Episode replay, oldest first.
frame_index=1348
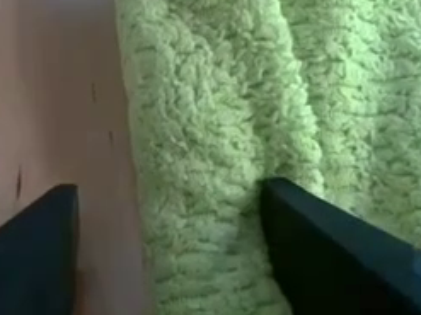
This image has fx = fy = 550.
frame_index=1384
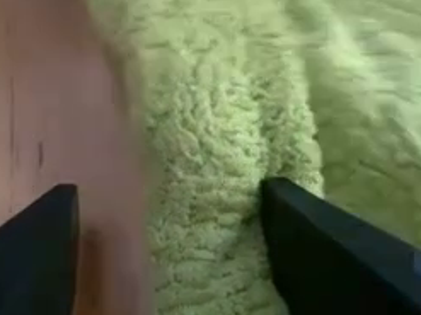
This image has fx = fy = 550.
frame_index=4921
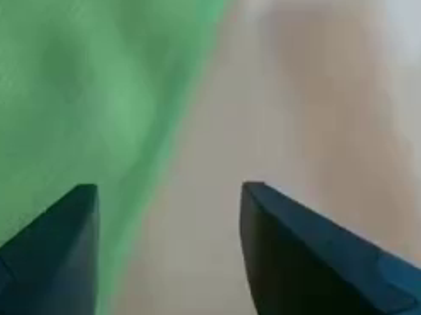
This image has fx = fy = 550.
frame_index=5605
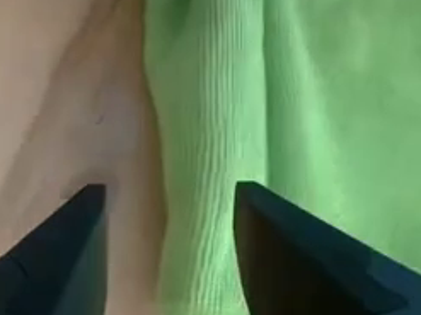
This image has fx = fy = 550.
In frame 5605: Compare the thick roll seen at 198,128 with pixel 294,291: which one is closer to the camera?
pixel 294,291
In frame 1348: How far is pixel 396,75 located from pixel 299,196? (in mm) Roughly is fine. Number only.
53
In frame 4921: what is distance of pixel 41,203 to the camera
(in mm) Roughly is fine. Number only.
123
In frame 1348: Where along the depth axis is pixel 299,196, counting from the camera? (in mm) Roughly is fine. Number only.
101
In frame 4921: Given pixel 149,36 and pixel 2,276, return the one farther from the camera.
pixel 149,36
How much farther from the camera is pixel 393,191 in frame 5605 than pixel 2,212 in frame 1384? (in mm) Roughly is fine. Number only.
136
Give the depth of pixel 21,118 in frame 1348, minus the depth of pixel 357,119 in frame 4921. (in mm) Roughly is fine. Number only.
-50
